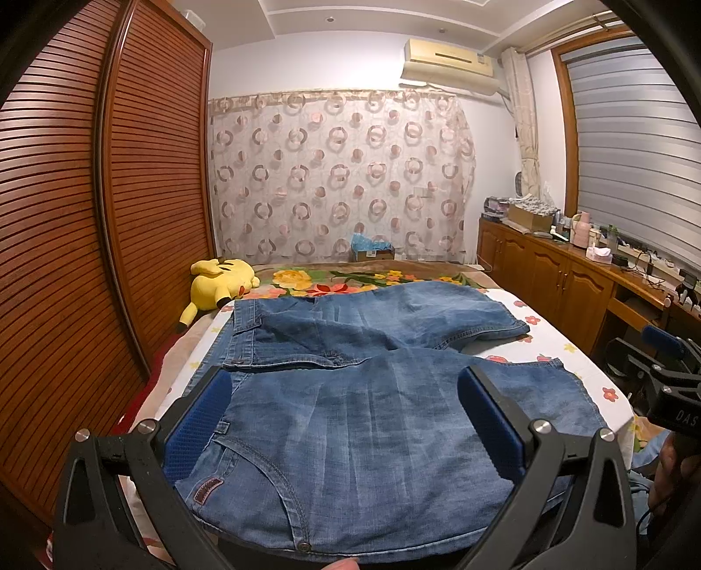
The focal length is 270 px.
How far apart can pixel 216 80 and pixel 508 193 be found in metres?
2.891

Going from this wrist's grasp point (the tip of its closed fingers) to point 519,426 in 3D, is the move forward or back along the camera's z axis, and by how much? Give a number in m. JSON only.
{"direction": "back", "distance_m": 0.067}

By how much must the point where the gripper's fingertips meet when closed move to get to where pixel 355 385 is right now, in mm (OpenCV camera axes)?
(14, 67, 170)

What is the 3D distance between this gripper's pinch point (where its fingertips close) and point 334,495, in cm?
14.7

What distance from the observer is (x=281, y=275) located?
1447mm

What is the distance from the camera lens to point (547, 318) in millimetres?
1447

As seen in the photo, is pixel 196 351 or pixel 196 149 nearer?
pixel 196 351

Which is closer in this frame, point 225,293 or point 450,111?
point 225,293

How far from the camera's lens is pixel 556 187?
1.555m

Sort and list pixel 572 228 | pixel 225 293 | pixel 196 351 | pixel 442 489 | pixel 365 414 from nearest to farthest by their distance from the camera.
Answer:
pixel 442 489 < pixel 365 414 < pixel 196 351 < pixel 225 293 < pixel 572 228

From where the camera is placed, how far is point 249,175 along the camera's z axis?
2022 mm

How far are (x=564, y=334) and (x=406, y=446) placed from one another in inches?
66.86

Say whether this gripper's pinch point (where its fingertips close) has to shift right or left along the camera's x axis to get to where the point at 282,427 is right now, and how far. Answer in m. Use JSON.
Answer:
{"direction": "left", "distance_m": 0.061}

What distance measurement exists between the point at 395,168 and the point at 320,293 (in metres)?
1.418

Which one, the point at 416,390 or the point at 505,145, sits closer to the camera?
the point at 416,390

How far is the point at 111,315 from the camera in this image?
600mm

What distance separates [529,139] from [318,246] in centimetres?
211.0

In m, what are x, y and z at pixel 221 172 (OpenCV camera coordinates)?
(-1.027, -1.038, 1.989)

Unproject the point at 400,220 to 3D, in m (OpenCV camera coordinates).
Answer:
(0.486, -0.640, 2.236)

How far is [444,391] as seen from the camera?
0.282 meters

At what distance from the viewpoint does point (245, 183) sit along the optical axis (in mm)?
2045

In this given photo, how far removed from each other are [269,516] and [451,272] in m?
1.637

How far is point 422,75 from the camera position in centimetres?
162.8

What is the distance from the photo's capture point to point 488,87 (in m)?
1.615

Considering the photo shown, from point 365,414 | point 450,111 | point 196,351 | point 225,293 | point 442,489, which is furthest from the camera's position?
point 450,111

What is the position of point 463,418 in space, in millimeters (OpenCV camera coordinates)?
(128, 131, 251)

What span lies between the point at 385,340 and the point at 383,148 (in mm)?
2074
